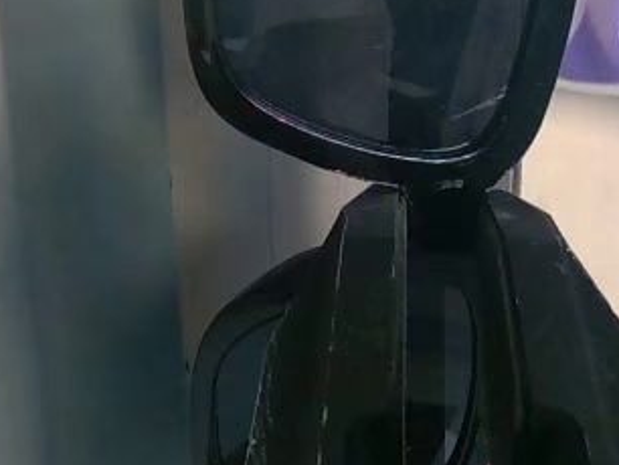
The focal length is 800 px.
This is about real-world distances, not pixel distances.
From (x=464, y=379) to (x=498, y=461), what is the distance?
1.41 inches

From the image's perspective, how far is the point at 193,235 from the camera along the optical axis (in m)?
0.177

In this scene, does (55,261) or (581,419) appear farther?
(55,261)

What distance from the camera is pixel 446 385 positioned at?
4.75 inches

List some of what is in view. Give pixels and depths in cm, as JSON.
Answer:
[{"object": "grey case", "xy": [83, 170], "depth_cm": 13.4}]

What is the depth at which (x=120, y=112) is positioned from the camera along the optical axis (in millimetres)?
131

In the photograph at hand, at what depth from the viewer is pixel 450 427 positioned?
0.404 feet

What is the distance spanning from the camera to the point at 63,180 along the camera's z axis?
0.135 m

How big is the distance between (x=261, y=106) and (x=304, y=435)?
0.047 metres

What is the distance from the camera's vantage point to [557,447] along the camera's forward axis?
78 mm

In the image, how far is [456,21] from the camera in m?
0.105

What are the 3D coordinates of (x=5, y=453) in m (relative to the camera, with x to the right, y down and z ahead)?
(-0.058, 0.042, 0.161)

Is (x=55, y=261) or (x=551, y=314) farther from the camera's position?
(x=55, y=261)

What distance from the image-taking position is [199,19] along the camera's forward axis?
4.09 inches

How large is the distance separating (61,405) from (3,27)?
0.223 ft

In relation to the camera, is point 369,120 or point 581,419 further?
point 369,120

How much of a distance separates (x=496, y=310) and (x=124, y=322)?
0.074 metres

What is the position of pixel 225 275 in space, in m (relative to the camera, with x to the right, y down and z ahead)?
(-0.019, 0.010, 0.185)
